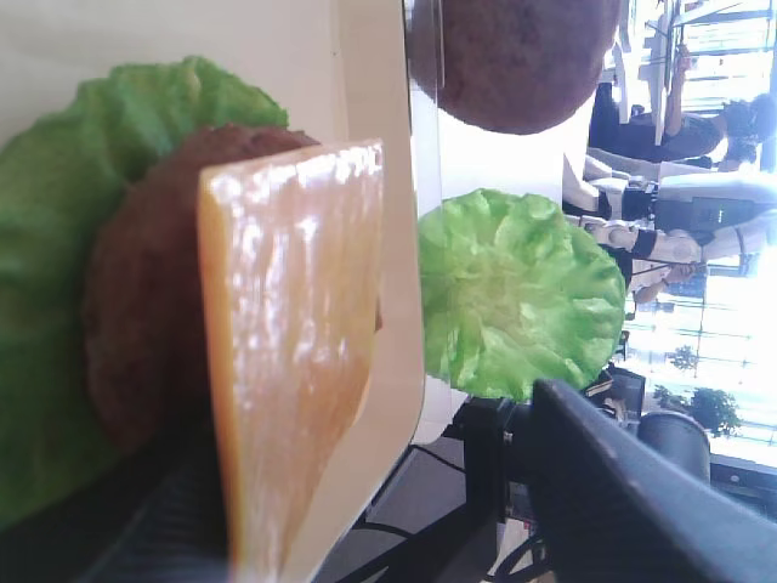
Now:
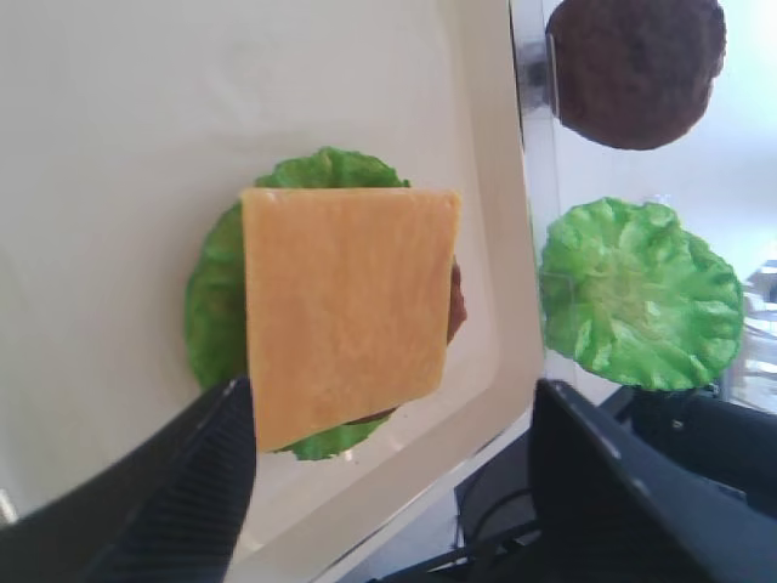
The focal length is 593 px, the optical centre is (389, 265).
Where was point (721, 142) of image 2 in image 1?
[528, 155]
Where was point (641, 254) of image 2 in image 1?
[519, 251]
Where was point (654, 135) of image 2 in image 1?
[542, 116]
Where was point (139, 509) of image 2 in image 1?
on the gripper
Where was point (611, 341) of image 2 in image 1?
[479, 351]
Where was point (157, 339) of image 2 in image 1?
out of view
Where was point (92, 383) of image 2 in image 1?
out of view
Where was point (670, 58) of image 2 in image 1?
[565, 28]
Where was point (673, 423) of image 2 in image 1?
[504, 435]
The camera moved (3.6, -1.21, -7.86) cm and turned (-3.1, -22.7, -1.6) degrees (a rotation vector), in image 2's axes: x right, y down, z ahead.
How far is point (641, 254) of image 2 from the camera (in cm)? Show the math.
Same point in image 1: (519, 251)
Lens distortion: small
With the camera's turn undone = (519, 251) rotated by (3.1, 22.7, 1.6) degrees = (807, 221)
Parallax in x = 807 − 641 = 166 px
Pixels from centre = 807 − 389 = 418 px
Depth = (focal length × move right − pixels from centre × move ahead) ÷ parallax = (593 × 3.6 − 418 × (-7.86)) ÷ 166 = (2134.8 − (-3285.48)) ÷ 166 = 5420.28 ÷ 166 = 32.7 cm
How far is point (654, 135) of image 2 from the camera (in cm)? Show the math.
Same point in image 1: (542, 116)
Lens distortion: small
With the camera's turn undone = (542, 116) rotated by (3.1, 22.7, 1.6) degrees = (851, 53)
Parallax in x = 851 − 654 = 197 px
Pixels from centre = 851 − 389 = 462 px
Depth = (focal length × move right − pixels from centre × move ahead) ÷ parallax = (593 × 3.6 − 462 × (-7.86)) ÷ 197 = (2134.8 − (-3631.32)) ÷ 197 = 5766.12 ÷ 197 = 29.3 cm
